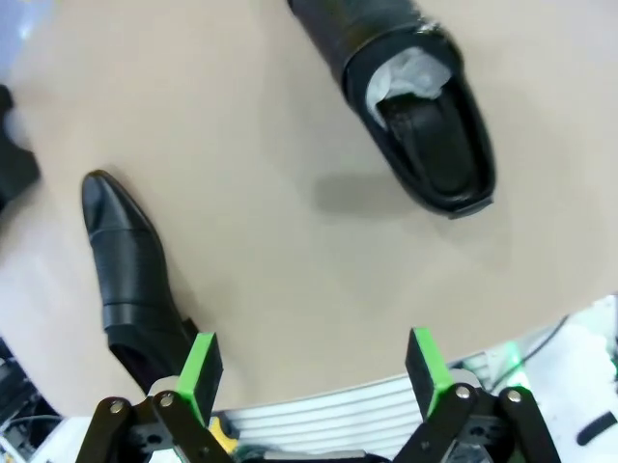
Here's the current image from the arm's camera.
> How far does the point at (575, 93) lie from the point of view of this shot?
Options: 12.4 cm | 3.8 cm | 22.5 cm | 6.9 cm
22.5 cm
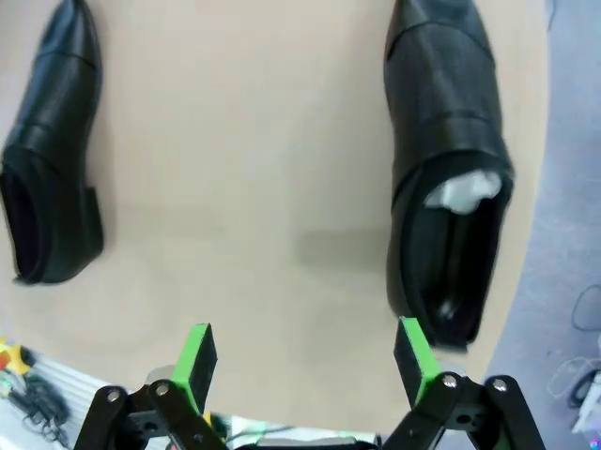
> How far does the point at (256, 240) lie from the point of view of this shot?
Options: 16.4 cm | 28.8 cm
28.8 cm
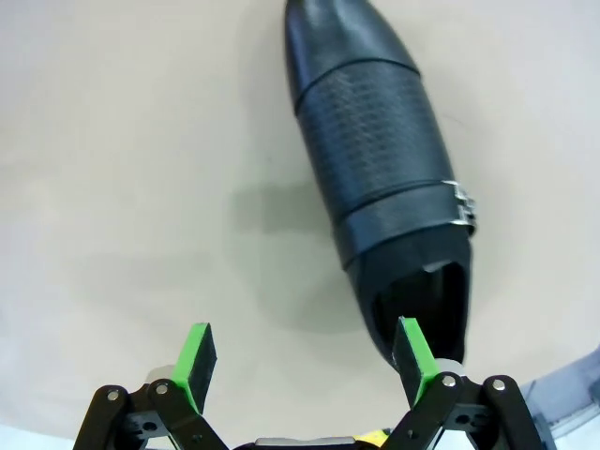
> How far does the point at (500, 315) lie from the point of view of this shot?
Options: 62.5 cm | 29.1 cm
29.1 cm
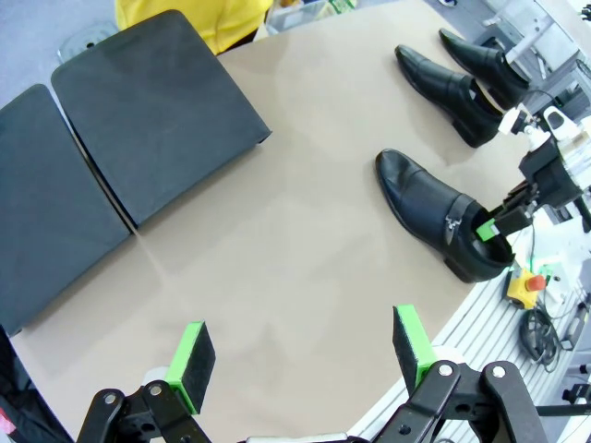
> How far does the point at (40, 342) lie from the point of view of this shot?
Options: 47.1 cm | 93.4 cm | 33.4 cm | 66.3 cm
33.4 cm
